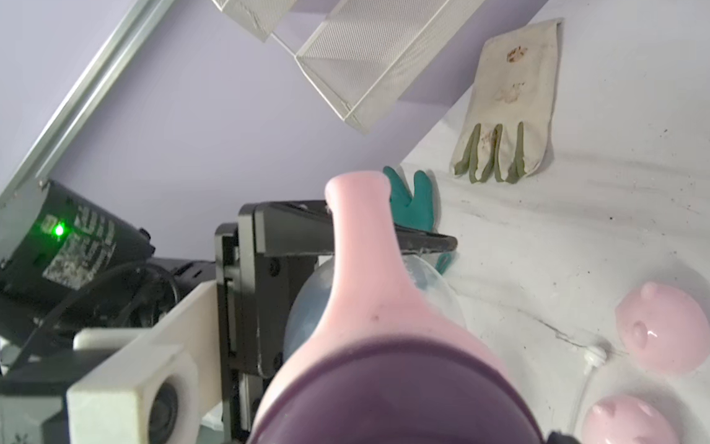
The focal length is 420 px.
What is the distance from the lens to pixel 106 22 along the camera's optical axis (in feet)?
1.726

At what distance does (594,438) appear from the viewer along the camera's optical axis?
0.313 meters

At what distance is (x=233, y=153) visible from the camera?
25.62 inches

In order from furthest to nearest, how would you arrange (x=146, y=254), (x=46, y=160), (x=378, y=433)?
(x=46, y=160) → (x=146, y=254) → (x=378, y=433)

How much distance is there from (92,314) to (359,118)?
38.0cm

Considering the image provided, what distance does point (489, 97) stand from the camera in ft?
1.992

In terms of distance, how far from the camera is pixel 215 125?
2.039 feet

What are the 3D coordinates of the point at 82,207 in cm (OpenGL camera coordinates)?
(-12.6, 0.6, -20.8)

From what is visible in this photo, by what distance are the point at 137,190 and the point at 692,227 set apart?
692 millimetres

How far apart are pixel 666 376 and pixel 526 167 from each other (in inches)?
10.15

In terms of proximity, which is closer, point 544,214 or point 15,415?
point 15,415

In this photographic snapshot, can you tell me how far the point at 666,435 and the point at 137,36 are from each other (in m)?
0.652

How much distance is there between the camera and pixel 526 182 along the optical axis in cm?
50.9

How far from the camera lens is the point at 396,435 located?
7.6cm

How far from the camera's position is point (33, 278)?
0.617 feet

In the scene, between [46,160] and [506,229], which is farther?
[46,160]

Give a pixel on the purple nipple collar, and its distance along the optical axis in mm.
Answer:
[383, 397], 78 mm

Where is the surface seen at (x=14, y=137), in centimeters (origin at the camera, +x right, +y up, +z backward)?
(-42.7, 9.9, -56.9)
